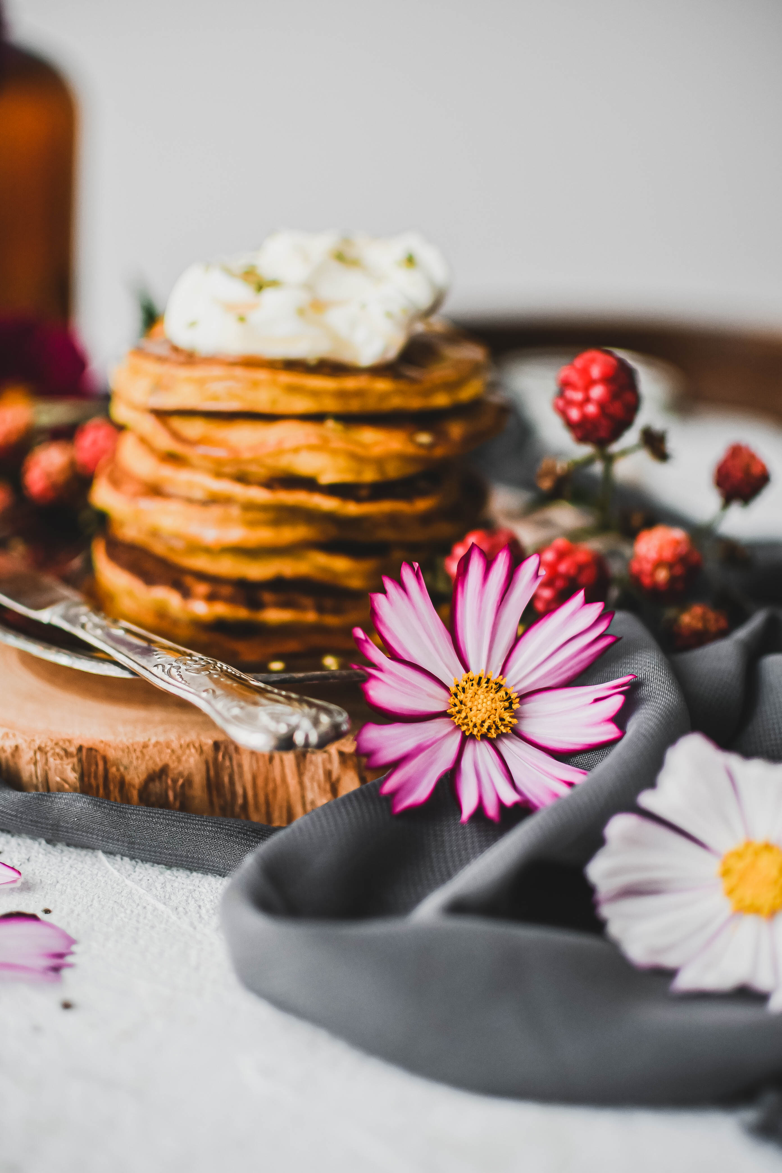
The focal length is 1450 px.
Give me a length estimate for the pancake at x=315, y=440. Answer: about 0.101 m
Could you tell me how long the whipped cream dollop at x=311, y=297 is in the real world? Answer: about 0.077 m
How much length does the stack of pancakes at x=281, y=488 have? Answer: about 0.117 m
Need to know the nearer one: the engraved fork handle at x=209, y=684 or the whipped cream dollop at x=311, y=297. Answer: the engraved fork handle
